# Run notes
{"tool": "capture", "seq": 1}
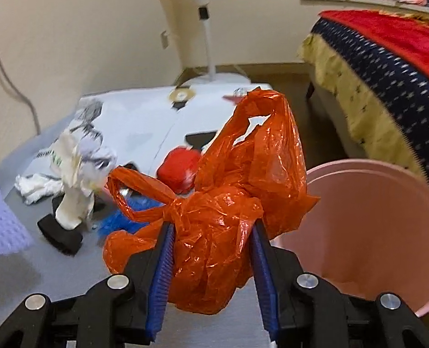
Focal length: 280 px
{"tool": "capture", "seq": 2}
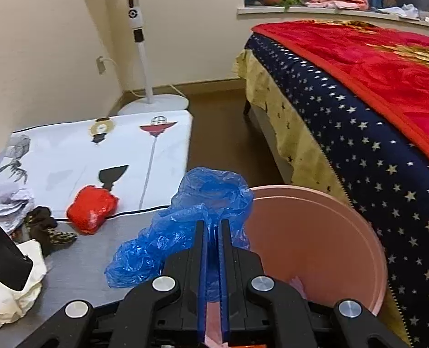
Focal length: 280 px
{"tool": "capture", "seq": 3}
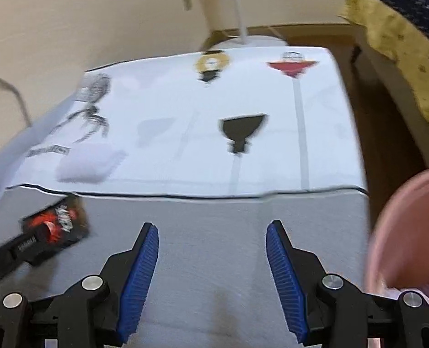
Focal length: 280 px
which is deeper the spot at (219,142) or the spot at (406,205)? The spot at (219,142).
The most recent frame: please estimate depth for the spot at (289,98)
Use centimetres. Approximately 33.6cm.
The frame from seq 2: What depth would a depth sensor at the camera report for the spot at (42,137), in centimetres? 58.7cm or so.
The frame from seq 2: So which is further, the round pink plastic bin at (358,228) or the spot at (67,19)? Probably the spot at (67,19).
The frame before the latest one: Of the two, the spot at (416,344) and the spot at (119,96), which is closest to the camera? That would be the spot at (416,344).
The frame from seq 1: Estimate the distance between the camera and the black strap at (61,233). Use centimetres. I'd estimate 30.3cm.
